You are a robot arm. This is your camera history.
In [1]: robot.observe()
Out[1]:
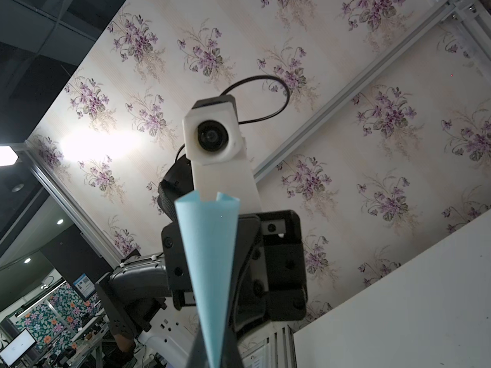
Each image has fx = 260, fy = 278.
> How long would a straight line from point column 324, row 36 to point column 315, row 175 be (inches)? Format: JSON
{"result_in": 12.2}
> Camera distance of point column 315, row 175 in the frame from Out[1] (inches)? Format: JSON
{"result_in": 28.4}
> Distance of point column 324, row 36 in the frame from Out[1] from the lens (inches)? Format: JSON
{"result_in": 25.9}
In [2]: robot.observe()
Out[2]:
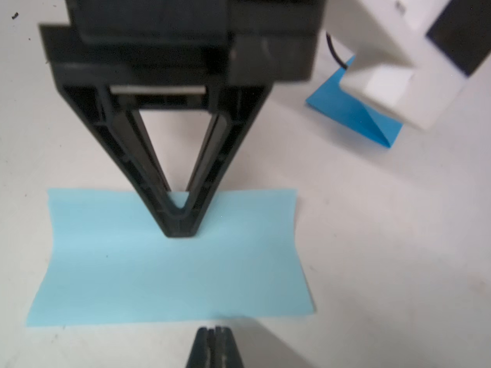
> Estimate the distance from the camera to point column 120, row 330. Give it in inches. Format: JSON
{"result_in": 4.0}
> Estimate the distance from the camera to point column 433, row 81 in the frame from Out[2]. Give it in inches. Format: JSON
{"result_in": 4.2}
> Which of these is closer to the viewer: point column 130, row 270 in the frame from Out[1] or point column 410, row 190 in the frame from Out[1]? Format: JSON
{"result": "point column 130, row 270 in the frame from Out[1]"}
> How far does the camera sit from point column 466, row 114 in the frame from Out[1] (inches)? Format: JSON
{"result_in": 26.3}
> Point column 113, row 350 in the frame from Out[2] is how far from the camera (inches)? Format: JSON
{"result_in": 3.8}
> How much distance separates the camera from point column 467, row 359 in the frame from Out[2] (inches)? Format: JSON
{"result_in": 4.7}
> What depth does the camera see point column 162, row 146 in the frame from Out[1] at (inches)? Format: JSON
{"result_in": 28.6}
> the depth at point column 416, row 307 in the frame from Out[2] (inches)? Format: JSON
{"result_in": 5.1}
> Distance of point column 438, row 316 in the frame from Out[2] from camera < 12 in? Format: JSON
{"result": true}
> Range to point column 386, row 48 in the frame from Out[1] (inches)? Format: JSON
{"result_in": 25.7}
